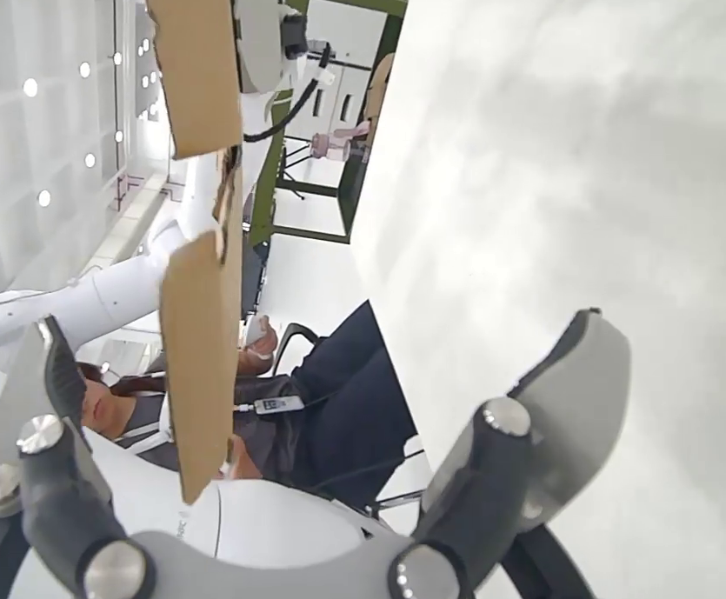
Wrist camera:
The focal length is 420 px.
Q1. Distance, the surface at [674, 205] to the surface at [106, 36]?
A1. 7903 millimeters

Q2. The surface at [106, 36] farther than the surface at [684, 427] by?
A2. 5384 millimeters

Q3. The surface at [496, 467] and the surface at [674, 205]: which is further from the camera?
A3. The surface at [674, 205]

